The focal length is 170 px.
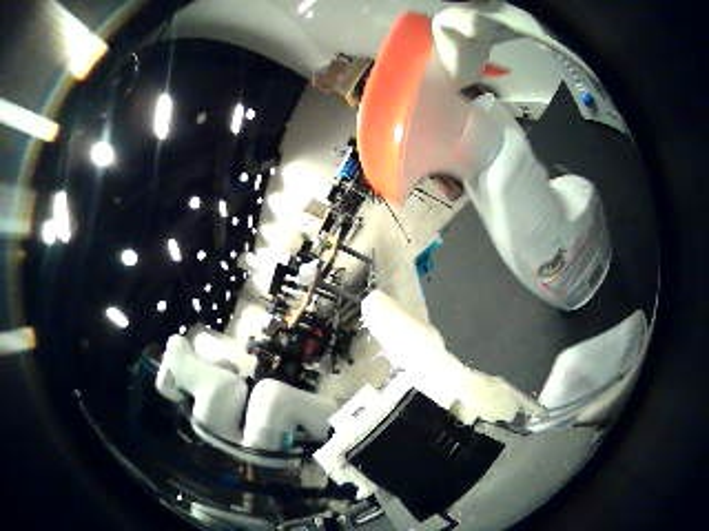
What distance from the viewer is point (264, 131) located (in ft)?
12.619

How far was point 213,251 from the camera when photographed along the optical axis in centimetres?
448.1

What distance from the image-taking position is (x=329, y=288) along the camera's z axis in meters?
1.871

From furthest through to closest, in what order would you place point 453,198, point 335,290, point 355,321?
point 355,321
point 335,290
point 453,198

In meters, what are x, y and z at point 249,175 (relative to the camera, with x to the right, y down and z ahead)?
(-3.313, -2.789, 4.506)

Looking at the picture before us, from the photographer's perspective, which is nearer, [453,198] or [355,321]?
[453,198]

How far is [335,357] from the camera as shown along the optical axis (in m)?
2.225

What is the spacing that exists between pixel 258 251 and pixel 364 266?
6.108 metres

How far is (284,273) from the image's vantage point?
205.2 cm

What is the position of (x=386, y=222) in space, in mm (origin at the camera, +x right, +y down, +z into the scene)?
(603, -699, 2868)

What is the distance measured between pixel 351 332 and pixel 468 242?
2262mm

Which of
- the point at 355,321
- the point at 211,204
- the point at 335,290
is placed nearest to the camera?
the point at 335,290

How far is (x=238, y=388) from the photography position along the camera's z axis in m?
0.228

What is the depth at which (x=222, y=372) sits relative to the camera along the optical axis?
0.774ft

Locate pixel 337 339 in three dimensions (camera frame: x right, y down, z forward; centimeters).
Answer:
(-21.9, 119.4, 244.3)

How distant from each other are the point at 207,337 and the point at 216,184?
15.597 ft

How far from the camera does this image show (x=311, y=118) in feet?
14.165

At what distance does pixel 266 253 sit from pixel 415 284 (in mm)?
6853

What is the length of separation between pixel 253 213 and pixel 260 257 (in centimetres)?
195.5

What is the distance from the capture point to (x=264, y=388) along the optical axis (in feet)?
0.746

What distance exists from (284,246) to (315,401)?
698.8 centimetres

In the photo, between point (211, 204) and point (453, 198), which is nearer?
point (453, 198)
